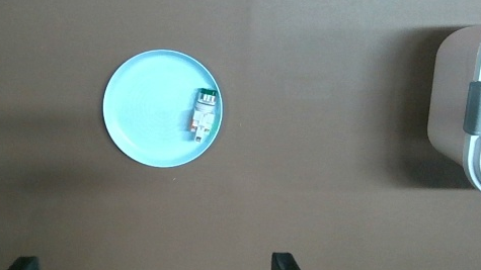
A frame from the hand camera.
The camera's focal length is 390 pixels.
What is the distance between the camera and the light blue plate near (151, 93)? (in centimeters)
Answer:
61.8
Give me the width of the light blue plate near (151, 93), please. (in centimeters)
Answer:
18.6
